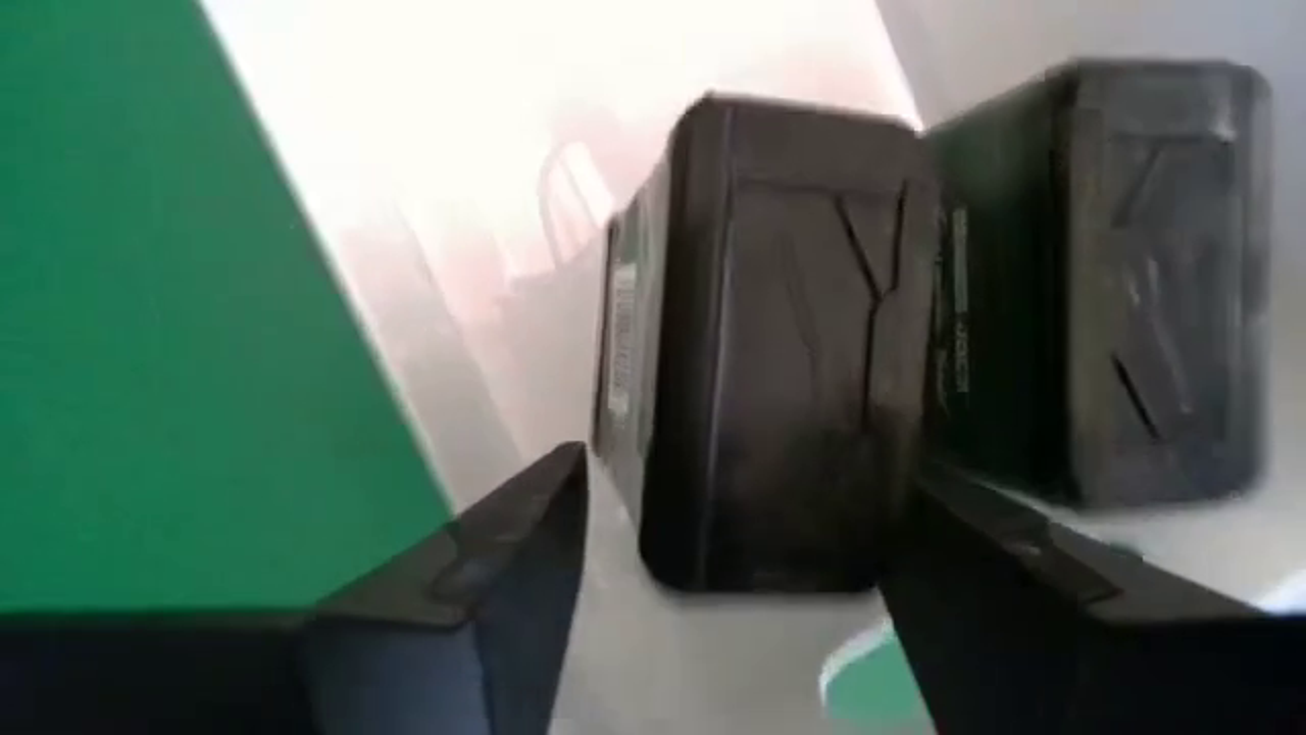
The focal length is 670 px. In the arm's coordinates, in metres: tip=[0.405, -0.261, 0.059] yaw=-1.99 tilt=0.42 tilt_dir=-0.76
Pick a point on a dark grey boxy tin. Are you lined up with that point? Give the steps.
Dark grey boxy tin: at (776, 337)
Going straight down, the gripper lands at: (718, 482)
Offset right in the image ≈ -0.003 m
Offset up in the image ≈ 0.021 m
Image right, in the arm's axes = (cos(yaw), sin(yaw)) = (cos(-1.99), sin(-1.99)) = (-0.407, -0.913)
Image up, in the arm's axes = (-sin(yaw), cos(yaw)) = (0.913, -0.407)
Move = offset right × image right + offset up × image up = -0.003 × (-0.407, -0.913) + 0.021 × (0.913, -0.407) = (0.020, -0.006) m
New position = tip + move = (0.405, -0.261) + (0.020, -0.006) = (0.425, -0.267) m
Length of the move = √(0.020² + (-0.006)²) = 0.021 m
Lined up (within 0.02 m)? 0.021 ≥ 0.02, so no
